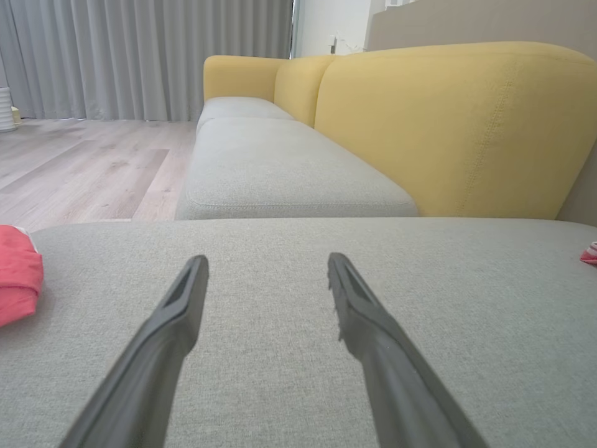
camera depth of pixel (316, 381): 0.23 meters
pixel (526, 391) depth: 0.24 meters
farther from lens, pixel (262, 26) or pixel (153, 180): pixel (262, 26)
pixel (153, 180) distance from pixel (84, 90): 2.48 meters
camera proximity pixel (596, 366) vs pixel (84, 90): pixel (596, 366)
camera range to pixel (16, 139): 2.25 meters
